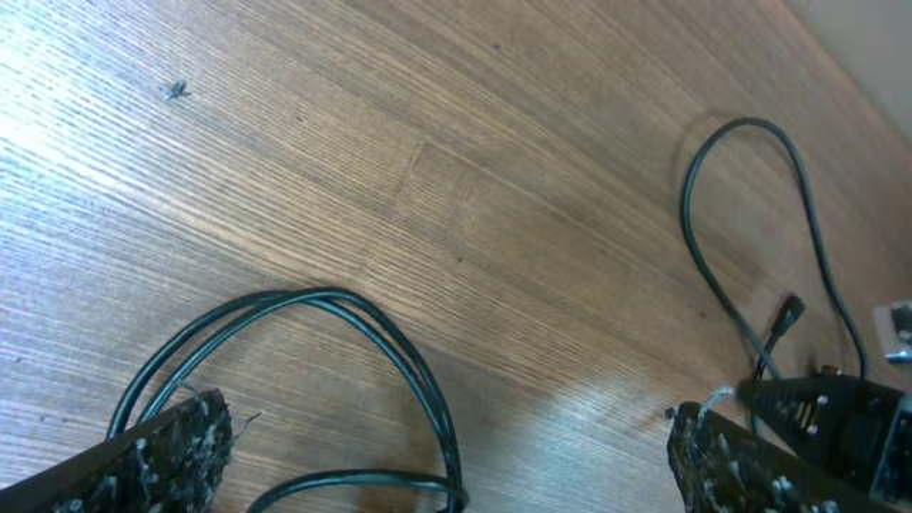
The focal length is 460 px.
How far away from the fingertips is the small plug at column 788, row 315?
Estimated at 41.3 centimeters.
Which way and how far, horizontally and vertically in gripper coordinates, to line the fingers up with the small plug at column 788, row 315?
The gripper should go 28.5 centimeters right and 14.5 centimeters down.
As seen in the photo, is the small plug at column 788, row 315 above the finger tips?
Yes.
